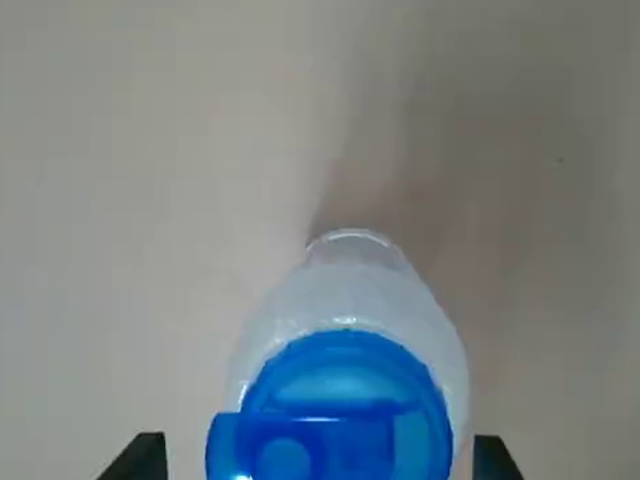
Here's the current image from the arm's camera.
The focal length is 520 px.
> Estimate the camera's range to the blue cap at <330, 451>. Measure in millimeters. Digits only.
132
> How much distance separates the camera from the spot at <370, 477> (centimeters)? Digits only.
13.2
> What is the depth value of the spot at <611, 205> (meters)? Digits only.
0.363
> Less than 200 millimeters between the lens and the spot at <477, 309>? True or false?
false
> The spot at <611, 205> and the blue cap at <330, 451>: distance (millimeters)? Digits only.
319
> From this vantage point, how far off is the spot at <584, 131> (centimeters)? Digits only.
35.9
